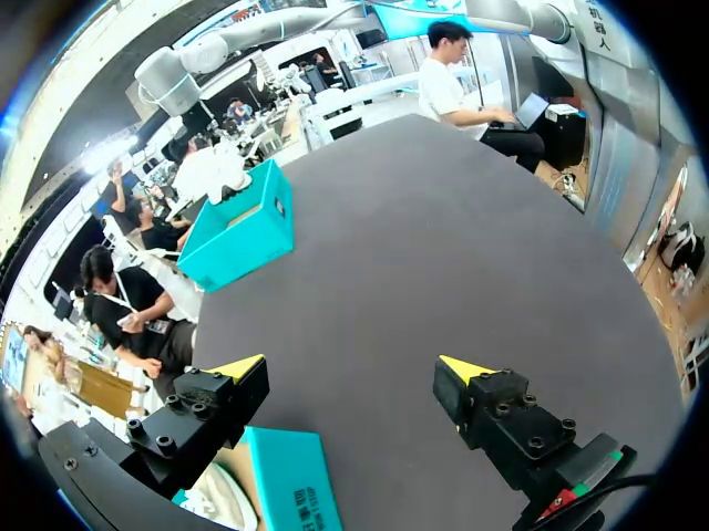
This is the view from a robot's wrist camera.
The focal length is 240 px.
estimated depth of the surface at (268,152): 88.3 in
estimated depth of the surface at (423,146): 26.2 in
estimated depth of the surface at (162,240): 59.0 in
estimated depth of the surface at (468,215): 17.0 in
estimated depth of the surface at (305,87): 102.6 in
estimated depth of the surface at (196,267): 20.0 in
